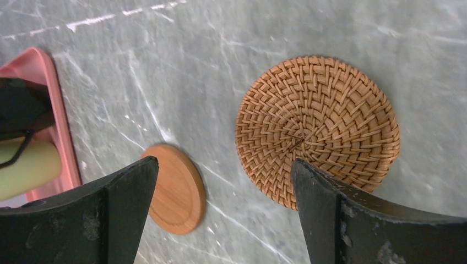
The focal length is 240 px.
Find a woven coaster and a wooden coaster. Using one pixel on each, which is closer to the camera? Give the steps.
Woven coaster: pixel (316, 116), depth ~ 13.9 cm
Wooden coaster: pixel (177, 208), depth ~ 22.4 cm
Comparison: 13.9 < 22.4
Closer to the camera: woven coaster
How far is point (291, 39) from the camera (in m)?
0.145
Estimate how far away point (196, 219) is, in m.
0.212
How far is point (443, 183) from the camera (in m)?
0.118
